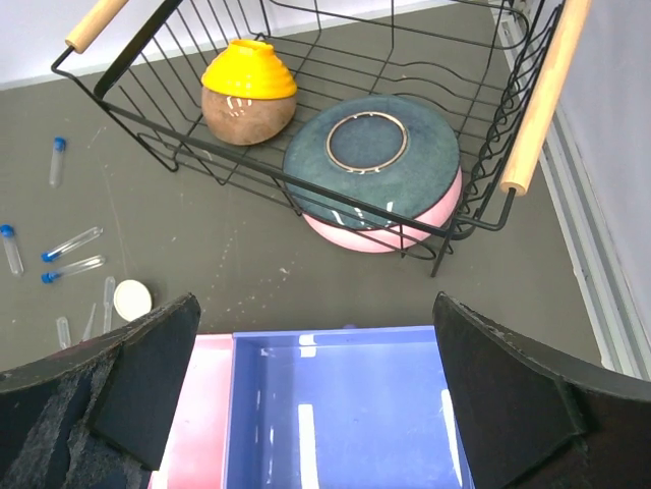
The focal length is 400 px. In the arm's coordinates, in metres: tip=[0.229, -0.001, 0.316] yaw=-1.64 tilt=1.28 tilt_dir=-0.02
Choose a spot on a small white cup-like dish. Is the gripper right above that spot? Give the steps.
Small white cup-like dish: at (132, 300)
Going straight down, the gripper lands at: (365, 376)
Error right in the image ≈ -0.283 m
Error up in the image ≈ 0.094 m
Image right, in the arm's axes = (cos(yaw), sin(yaw)) = (cos(-1.64), sin(-1.64)) = (-0.069, -0.998)
Image up, in the arm's axes = (-sin(yaw), cos(yaw)) = (0.998, -0.069)
Move = error right × image right + error up × image up = -0.283 × (-0.069, -0.998) + 0.094 × (0.998, -0.069) = (0.113, 0.276) m
Target = tip + move = (0.229, -0.001) + (0.113, 0.276) = (0.342, 0.275) m
Length of the move = √(0.113² + 0.276²) = 0.298 m
Lined up (within 0.02 m)? 0.298 ≥ 0.02, so no
